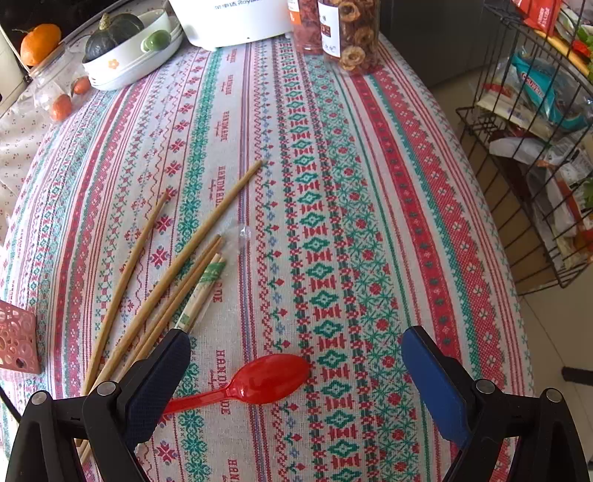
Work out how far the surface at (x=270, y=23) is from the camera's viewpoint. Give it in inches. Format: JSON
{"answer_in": 10.0}

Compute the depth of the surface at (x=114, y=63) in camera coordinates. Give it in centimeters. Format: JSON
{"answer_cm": 24.9}

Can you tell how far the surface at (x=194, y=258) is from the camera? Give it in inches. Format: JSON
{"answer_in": 7.3}

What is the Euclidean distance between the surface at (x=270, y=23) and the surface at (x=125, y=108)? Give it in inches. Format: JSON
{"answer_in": 8.6}

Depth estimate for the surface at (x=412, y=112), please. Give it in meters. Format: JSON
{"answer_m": 0.214}

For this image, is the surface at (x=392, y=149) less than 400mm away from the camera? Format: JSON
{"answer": true}

